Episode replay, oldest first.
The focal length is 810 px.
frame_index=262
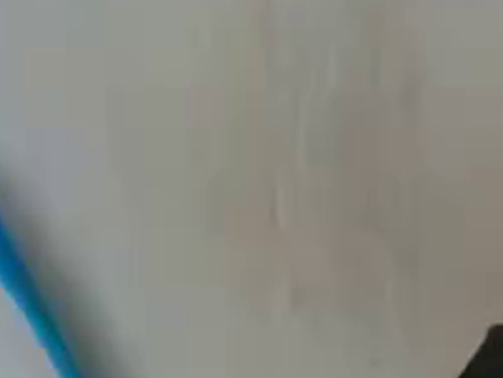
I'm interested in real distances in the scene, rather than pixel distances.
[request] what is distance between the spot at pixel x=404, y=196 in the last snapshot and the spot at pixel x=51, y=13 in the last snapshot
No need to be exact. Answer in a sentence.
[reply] From the spot at pixel x=404, y=196 in the last snapshot to the spot at pixel x=51, y=13 in the last snapshot it is 0.06 m.
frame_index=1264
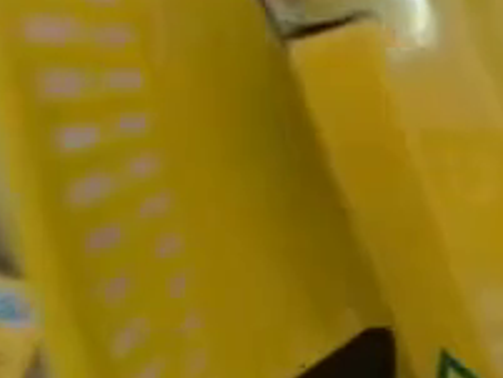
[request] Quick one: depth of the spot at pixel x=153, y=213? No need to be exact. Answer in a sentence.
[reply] In camera coordinates, the spot at pixel x=153, y=213 has a depth of 0.14 m.
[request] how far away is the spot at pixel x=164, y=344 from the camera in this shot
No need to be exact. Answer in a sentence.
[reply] Looking through the camera, the spot at pixel x=164, y=344 is about 0.13 m away.
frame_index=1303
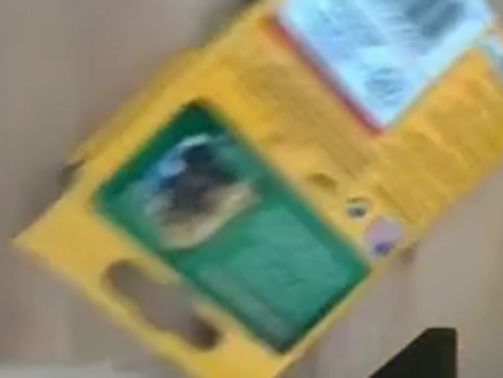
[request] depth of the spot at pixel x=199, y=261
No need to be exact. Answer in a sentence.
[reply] The spot at pixel x=199, y=261 appears at a camera distance of 0.20 m.
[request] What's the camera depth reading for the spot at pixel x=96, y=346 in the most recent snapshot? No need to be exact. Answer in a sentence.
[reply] The spot at pixel x=96, y=346 in the most recent snapshot is at a depth of 0.21 m.
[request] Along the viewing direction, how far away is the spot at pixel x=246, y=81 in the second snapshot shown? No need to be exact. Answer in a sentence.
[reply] From where the picture was taken, the spot at pixel x=246, y=81 in the second snapshot shown is about 0.15 m away.
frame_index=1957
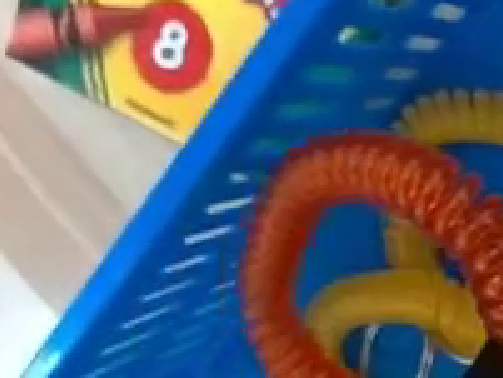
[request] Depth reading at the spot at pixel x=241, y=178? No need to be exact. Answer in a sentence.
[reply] From the lens, the spot at pixel x=241, y=178 is about 0.13 m away.
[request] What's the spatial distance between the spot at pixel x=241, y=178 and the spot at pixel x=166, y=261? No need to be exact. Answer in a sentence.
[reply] The spot at pixel x=166, y=261 lies at a distance from the spot at pixel x=241, y=178 of about 0.02 m.
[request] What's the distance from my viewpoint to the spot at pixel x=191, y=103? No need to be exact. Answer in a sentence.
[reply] The spot at pixel x=191, y=103 appears at a camera distance of 0.17 m.
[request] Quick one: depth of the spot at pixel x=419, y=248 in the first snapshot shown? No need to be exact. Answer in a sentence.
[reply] The depth of the spot at pixel x=419, y=248 in the first snapshot shown is 0.13 m.
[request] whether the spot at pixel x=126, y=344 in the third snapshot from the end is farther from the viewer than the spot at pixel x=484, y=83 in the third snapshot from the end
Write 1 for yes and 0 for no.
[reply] 0
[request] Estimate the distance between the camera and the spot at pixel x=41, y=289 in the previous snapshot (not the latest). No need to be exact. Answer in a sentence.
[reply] The spot at pixel x=41, y=289 in the previous snapshot (not the latest) lies at roughly 0.20 m from the camera.
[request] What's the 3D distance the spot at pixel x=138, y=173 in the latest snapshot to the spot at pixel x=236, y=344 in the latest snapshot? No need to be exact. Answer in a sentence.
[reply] The spot at pixel x=236, y=344 in the latest snapshot lies at a distance from the spot at pixel x=138, y=173 in the latest snapshot of about 0.04 m.
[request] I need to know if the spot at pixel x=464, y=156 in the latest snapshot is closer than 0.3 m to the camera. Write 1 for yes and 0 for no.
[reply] 1
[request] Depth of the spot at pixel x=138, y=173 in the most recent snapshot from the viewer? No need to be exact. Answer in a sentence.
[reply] Measured from the camera, the spot at pixel x=138, y=173 in the most recent snapshot is 0.19 m away.
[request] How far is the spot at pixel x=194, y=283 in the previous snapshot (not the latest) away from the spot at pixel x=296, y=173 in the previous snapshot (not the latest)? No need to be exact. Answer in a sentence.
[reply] Taking depth into account, the spot at pixel x=194, y=283 in the previous snapshot (not the latest) and the spot at pixel x=296, y=173 in the previous snapshot (not the latest) are 0.03 m apart.
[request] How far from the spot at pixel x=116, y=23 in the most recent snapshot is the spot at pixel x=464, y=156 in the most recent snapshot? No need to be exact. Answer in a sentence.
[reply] The spot at pixel x=464, y=156 in the most recent snapshot and the spot at pixel x=116, y=23 in the most recent snapshot sit about 0.07 m from each other.
